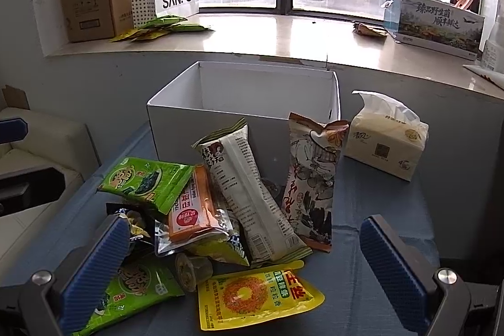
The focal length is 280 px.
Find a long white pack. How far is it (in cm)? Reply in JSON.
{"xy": [252, 192], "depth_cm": 31.2}
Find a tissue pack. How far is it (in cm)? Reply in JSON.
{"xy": [387, 138], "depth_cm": 41.1}
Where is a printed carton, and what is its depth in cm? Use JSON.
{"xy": [436, 26], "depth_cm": 63.7}
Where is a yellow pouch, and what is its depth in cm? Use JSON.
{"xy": [256, 296], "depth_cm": 25.8}
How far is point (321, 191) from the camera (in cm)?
33.4
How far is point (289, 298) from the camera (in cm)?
25.4
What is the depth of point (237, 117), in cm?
38.1
